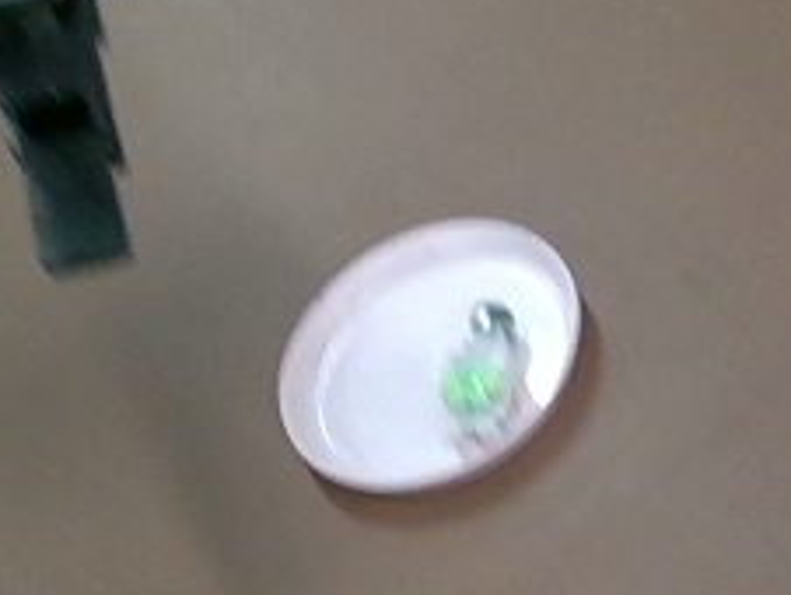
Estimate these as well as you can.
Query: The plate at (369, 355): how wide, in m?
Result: It measures about 0.186 m.
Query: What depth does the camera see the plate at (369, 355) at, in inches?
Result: Maybe 32.6 in.
